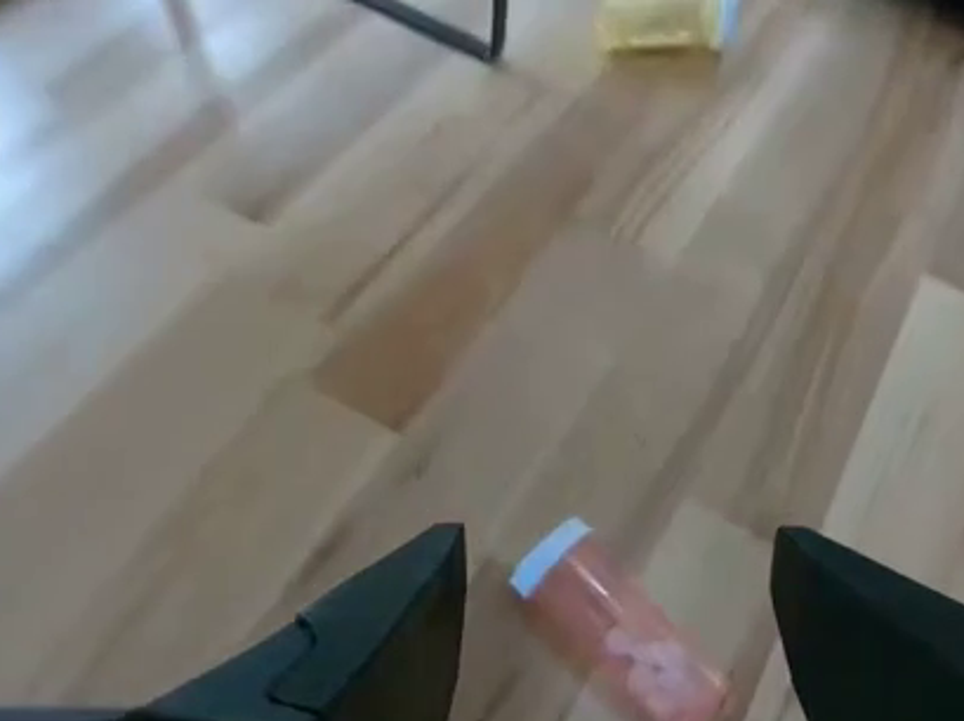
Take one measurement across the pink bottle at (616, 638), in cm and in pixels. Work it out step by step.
Actual size ≈ 2.7 cm
Endpoints: (583, 668), (653, 606)
Apparent size = √((653 − 583)² + (668 − 606)²) = 94 px
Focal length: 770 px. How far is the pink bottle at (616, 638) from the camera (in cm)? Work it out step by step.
Depth = focal length × actual size / apparent size = 770 × 2.7 / 94 = 22.1 cm
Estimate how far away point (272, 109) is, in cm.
30.5
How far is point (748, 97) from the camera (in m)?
0.347
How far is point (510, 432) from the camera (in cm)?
24.8
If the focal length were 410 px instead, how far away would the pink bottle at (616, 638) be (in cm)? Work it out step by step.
Depth = focal length × actual size / apparent size = 410 × 2.7 / 94 = 11.8 cm
